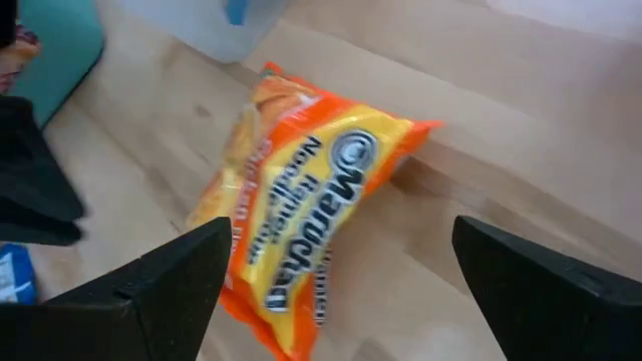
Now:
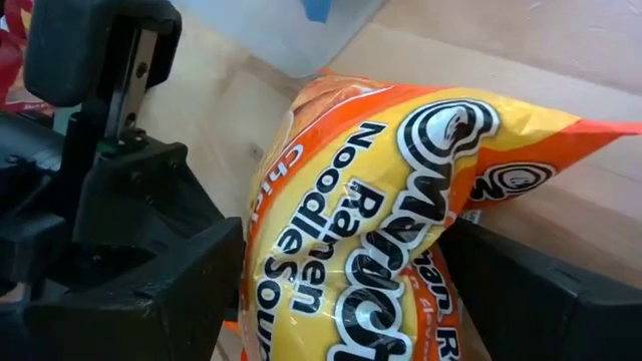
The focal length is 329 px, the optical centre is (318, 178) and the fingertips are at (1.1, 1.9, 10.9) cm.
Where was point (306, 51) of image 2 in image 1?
[230, 43]
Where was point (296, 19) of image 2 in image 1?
[218, 20]
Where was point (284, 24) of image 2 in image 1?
[210, 23]
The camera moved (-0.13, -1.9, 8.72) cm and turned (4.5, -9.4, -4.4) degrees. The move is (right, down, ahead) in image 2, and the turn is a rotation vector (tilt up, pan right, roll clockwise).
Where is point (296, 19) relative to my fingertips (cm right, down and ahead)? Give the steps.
Same point in image 1: (218, 20)
Lens distortion: small
With the camera's turn undone = (218, 20) rotated by (-4.5, 9.4, 4.4) degrees = (287, 50)
Disparity in y = 50 - 19 = 31 px
Pixels from centre = 50 - 178 = -128 px
Depth = (focal length * move down - pixels from centre * move ahead) / disparity = (329 * (-1.9) - (-128) * 8.72) / 31 = (-625.1 - (-1116.16)) / 31 = 491.06 / 31 = 15.8 cm
Right of the camera = (x - centre x) * depth / focal length = (296 - 318) * 15.8 / 329 = -1.1 cm
Down from the camera = (y - centre y) * depth / focal length = (19 - 178) * 15.8 / 329 = -7.6 cm
From the fingertips = (right, down, depth) - fingertips = (-1.1, -7.6, 15.8) - (1.1, 1.9, 10.9) = (-2.2, -9.5, 4.9) cm
Between the fingers? no
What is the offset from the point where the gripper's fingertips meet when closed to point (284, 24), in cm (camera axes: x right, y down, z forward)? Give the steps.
Same point in image 1: (210, 23)
Lens distortion: small
With the camera's turn undone = (210, 23) rotated by (-4.5, 9.4, 4.4) degrees = (280, 53)
Disparity in y = 53 - 24 = 29 px
Pixels from centre = 53 - 178 = -125 px
Depth = (focal length * move down - pixels from centre * move ahead) / disparity = (329 * (-1.9) - (-125) * 8.72) / 29 = (-625.1 - (-1090)) / 29 = 464.9 / 29 = 16.0 cm
Right of the camera = (x - centre x) * depth / focal length = (284 - 318) * 16.0 / 329 = -1.7 cm
Down from the camera = (y - centre y) * depth / focal length = (24 - 178) * 16.0 / 329 = -7.5 cm
From the fingertips = (right, down, depth) - fingertips = (-1.7, -7.5, 16.0) - (1.1, 1.9, 10.9) = (-2.8, -9.4, 5.1) cm
Between the fingers? no
